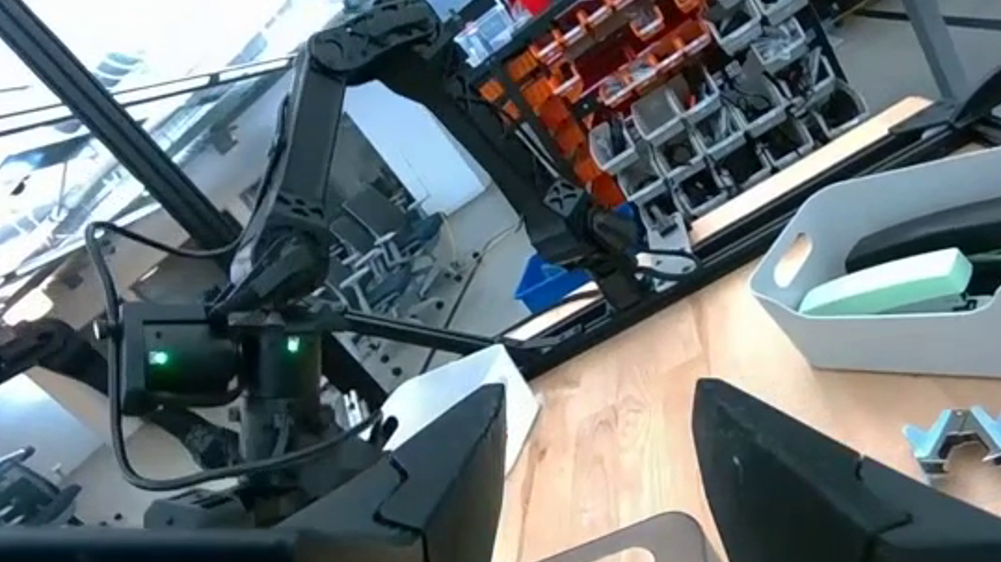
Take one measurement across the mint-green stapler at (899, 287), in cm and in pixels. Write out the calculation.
Real size ≈ 11.0 cm
Edges: (801, 304), (970, 275)
Apparent size = √((970 - 801)² + (304 - 275)²) = 171 px
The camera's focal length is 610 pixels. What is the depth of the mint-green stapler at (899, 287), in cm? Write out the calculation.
Depth = focal length × real size / apparent size = 610 × 11.0 / 171 = 39.2 cm
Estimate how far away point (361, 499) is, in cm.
6.3
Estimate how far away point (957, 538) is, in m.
0.055
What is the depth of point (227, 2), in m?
4.247
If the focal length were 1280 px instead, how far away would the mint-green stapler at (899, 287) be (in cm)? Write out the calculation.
Depth = focal length × real size / apparent size = 1280 × 11.0 / 171 = 82.3 cm
